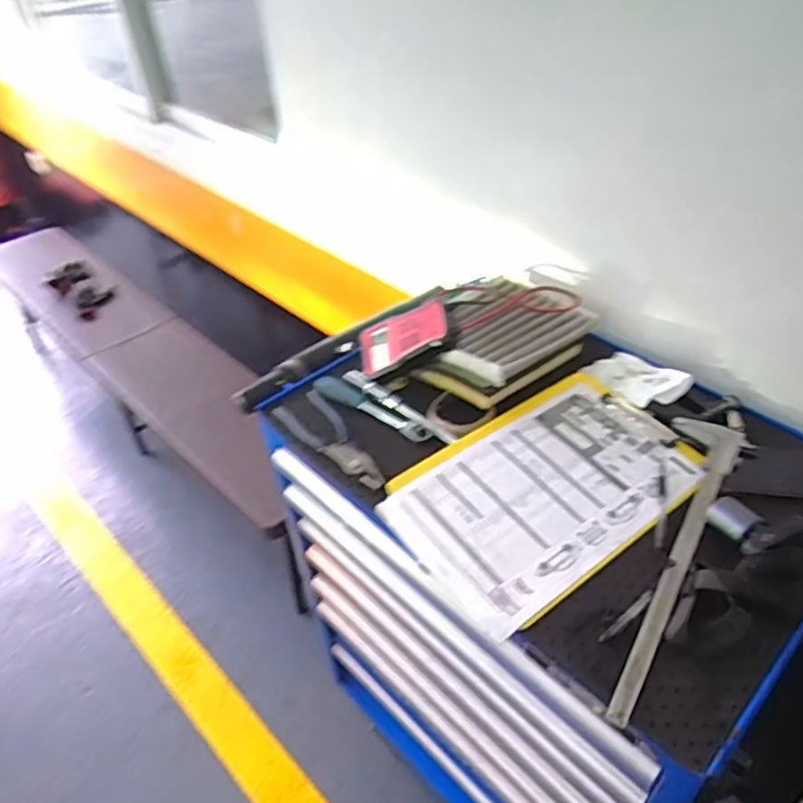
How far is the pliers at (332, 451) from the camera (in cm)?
83.7
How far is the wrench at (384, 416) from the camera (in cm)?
88.1
